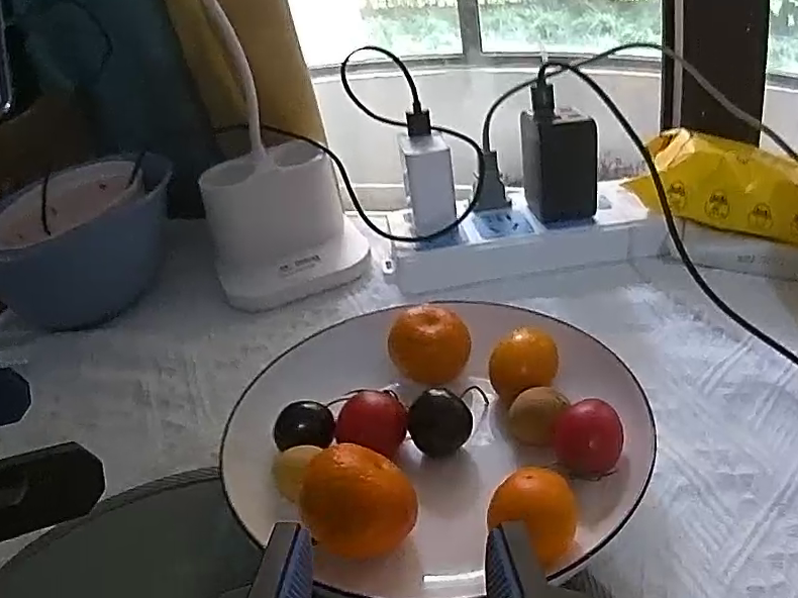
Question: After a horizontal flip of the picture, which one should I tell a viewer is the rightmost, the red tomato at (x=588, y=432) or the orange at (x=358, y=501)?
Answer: the orange

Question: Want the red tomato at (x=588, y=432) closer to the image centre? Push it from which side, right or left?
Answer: right

